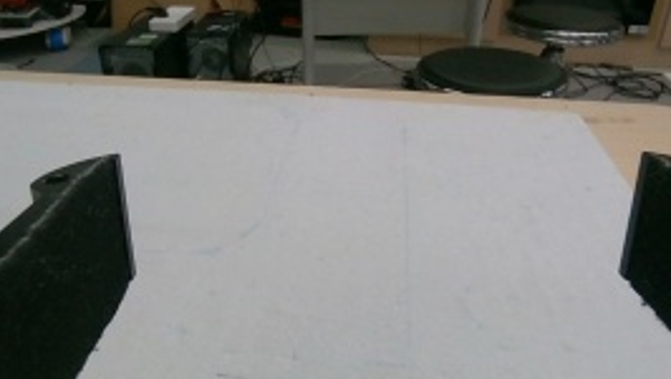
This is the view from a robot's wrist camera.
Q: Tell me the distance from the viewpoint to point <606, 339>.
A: Estimated at 20.8cm.
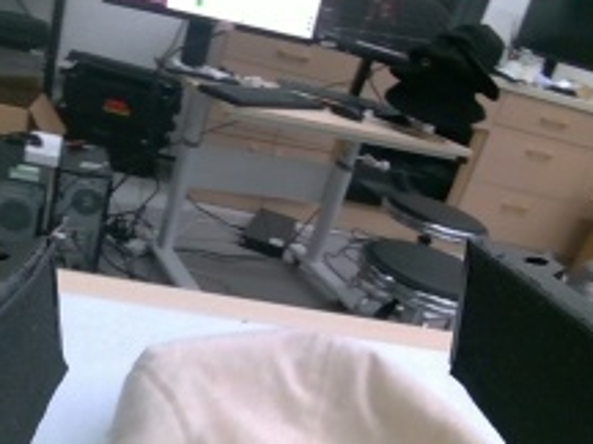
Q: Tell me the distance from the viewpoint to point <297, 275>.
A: Estimated at 233.7cm.
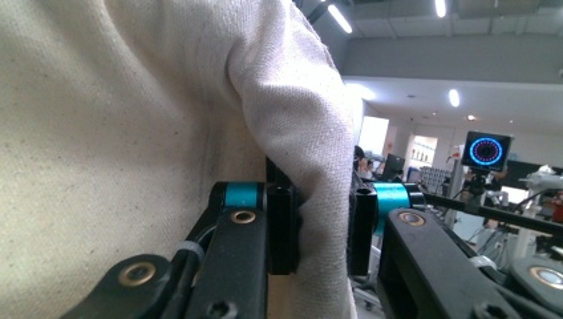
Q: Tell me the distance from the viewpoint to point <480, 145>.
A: Estimated at 102.4cm.
